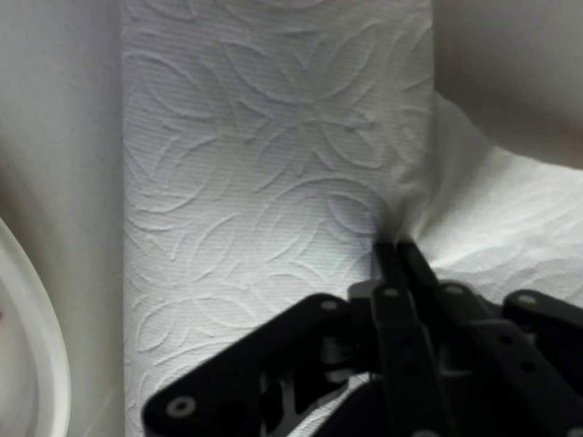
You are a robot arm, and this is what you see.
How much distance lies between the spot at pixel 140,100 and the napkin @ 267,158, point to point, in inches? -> Around 2 inches.
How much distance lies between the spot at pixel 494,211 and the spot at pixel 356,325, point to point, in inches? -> Around 3 inches.
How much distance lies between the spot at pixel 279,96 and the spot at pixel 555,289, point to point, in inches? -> Around 5 inches.
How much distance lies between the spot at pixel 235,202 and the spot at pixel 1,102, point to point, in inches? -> Around 4 inches.
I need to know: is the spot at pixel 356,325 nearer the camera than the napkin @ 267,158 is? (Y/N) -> Y.
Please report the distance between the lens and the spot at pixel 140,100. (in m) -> Around 0.17 meters.
